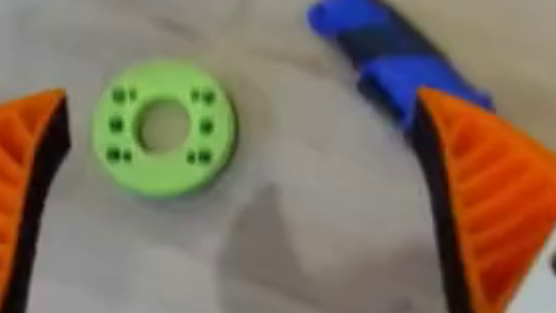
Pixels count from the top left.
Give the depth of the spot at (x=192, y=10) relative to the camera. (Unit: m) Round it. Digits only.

0.49

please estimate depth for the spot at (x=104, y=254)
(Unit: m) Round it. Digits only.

0.47

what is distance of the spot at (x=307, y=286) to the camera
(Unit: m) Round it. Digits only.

0.46

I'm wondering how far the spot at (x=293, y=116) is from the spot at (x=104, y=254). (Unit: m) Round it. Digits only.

0.15

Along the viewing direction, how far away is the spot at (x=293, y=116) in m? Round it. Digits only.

0.47

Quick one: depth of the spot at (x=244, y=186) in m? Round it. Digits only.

0.47

